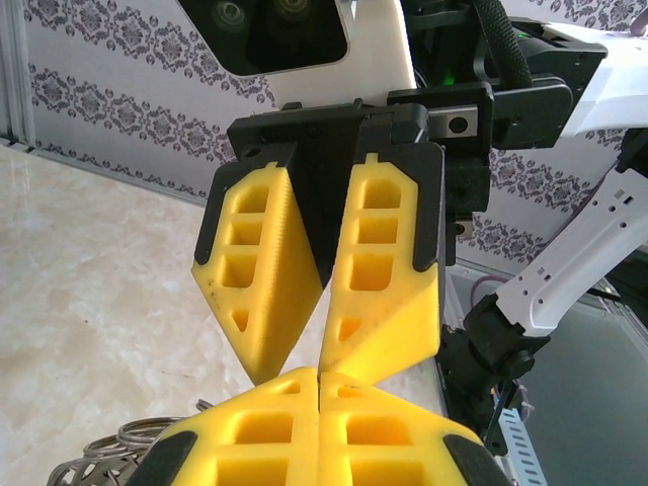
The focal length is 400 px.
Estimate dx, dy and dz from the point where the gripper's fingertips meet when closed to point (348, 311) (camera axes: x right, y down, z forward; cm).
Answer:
(0.7, -1.9, 0.3)

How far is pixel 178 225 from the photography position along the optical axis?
0.615 meters

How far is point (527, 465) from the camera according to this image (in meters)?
0.492

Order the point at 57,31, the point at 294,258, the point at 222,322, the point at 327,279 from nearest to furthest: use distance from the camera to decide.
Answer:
the point at 222,322 < the point at 294,258 < the point at 327,279 < the point at 57,31

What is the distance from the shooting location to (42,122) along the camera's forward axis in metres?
0.685

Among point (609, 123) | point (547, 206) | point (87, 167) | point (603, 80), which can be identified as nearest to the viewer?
point (603, 80)

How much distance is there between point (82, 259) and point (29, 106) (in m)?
0.355

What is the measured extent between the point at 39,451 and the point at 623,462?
2.321 feet

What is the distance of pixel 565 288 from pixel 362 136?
0.404 meters

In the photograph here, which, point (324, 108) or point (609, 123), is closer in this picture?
point (324, 108)

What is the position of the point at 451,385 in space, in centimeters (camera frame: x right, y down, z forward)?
(18.1, 18.8, 53.7)

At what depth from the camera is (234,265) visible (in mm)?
116

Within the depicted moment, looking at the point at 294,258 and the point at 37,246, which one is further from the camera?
the point at 37,246

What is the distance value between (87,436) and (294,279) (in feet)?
1.132

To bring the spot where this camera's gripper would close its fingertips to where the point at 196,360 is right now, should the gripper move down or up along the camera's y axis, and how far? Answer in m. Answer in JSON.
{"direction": "down", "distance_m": 0.096}

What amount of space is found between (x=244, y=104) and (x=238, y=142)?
0.557 metres

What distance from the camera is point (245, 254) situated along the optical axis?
11.3 cm

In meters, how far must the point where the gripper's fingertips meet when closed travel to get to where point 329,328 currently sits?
0.015

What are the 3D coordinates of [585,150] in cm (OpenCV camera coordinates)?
(46.3, -16.6, 68.0)

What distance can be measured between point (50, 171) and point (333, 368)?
679mm

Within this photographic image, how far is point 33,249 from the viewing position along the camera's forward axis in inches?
19.28

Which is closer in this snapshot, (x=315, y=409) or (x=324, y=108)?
(x=315, y=409)

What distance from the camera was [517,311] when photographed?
457 millimetres

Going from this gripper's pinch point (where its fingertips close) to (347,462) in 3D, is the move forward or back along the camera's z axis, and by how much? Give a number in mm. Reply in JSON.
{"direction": "back", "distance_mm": 37}

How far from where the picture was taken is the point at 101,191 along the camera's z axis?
0.615 m

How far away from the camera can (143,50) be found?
612 millimetres

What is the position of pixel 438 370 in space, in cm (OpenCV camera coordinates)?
(17.2, 17.5, 56.2)
